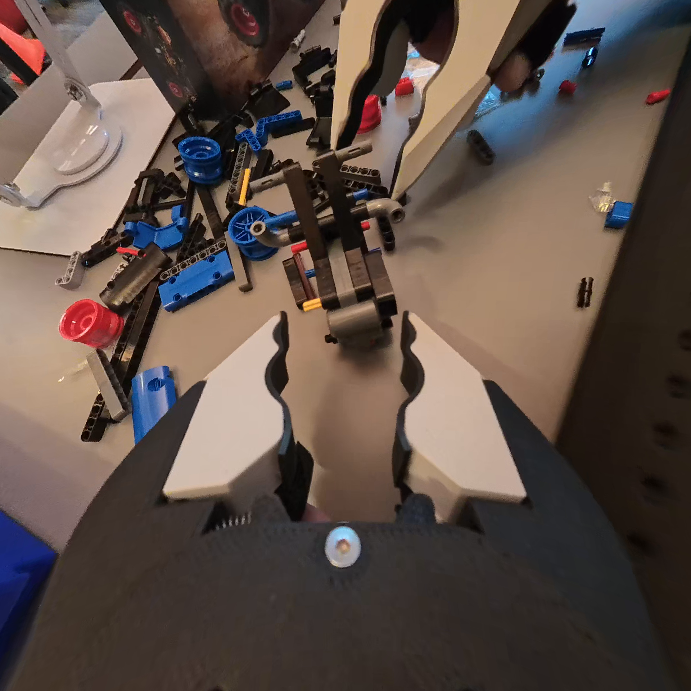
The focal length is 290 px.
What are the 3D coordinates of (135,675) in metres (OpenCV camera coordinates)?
(-0.027, 0.042, 0.037)

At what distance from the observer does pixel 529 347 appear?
0.15 m

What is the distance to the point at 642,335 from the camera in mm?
127

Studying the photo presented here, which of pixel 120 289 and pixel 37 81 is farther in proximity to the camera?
pixel 37 81

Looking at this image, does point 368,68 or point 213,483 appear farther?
point 368,68

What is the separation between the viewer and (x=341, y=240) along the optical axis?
138 mm

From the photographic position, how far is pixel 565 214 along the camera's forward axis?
0.17 metres

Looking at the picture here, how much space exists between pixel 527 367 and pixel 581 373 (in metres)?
0.02

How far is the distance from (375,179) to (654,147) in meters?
0.17

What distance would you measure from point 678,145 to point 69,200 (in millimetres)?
455

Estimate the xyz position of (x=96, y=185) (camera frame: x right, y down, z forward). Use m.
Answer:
(-0.234, -0.151, 0.272)

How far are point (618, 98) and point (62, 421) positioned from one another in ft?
1.41

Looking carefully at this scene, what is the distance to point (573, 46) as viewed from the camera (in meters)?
0.21

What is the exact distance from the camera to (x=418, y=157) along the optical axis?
15.1 cm

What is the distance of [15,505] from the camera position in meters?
0.18

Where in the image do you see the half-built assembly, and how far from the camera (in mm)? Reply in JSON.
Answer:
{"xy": [343, 269], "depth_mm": 134}

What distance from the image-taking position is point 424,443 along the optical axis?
7.1 cm

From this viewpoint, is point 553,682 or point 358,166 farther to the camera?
point 358,166
